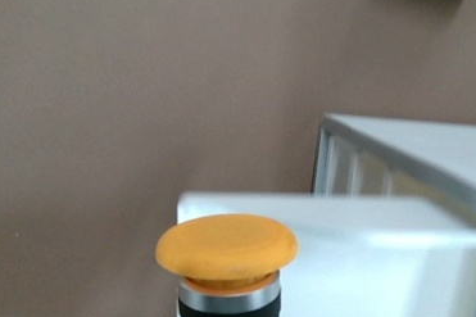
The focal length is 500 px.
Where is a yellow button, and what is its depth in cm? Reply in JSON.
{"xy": [227, 247], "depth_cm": 13.3}
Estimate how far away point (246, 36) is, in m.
0.422
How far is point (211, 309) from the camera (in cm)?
13.3
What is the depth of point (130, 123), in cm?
43.4
